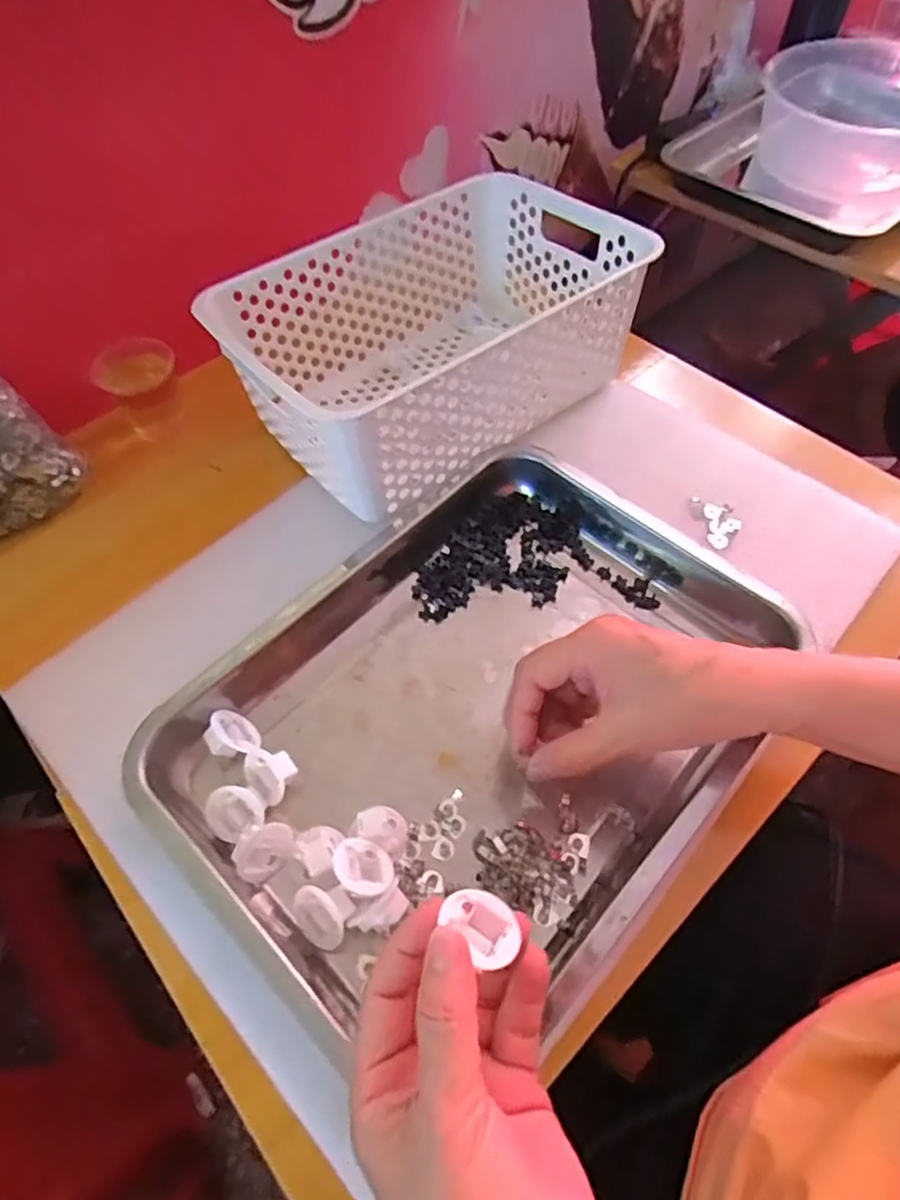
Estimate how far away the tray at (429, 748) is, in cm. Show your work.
Edge pixels: (282, 998), (786, 606)
True span ≈ 40.4 cm
Apparent span = √((786 - 282)² + (998 - 606)²) = 638 px
Focal length ≈ 660 px
Distance = focal length × true span / apparent span = 660 × 40.4 / 638 = 41.8 cm
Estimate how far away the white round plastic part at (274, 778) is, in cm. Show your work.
Edge pixels: (268, 751), (268, 808)
True span ≈ 3.4 cm
Apparent span = 808 - 751 = 57 px
Distance = focal length × true span / apparent span = 660 × 3.4 / 57 = 39.4 cm
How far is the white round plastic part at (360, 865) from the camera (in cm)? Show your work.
Edge pixels: (332, 868), (394, 868)
True span ≈ 3.4 cm
Apparent span = 394 - 332 = 62 px
Distance = focal length × true span / apparent span = 660 × 3.4 / 62 = 36.2 cm
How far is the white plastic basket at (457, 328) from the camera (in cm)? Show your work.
Edge pixels: (291, 459), (650, 230)
True span ≈ 35.8 cm
Apparent span = √((650 - 291)² + (459 - 230)²) = 426 px
Distance = focal length × true span / apparent span = 660 × 35.8 / 426 = 55.5 cm
